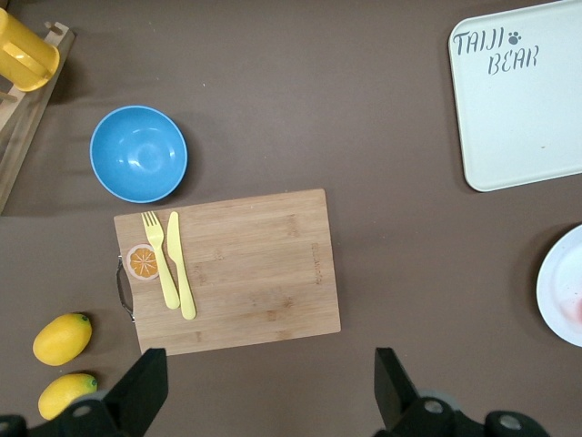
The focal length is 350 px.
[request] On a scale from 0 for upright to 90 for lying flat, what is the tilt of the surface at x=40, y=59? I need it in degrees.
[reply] 16
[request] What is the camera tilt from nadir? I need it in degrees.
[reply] 7
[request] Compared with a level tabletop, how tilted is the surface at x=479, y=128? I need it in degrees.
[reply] 1
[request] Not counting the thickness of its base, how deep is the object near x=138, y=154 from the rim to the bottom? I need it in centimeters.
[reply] 4.0
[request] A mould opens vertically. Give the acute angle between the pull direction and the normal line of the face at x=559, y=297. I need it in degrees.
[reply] 16
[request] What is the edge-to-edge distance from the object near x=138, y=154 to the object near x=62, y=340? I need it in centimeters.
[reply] 19.9
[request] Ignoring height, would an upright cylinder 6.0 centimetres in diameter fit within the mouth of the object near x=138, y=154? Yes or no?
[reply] Yes
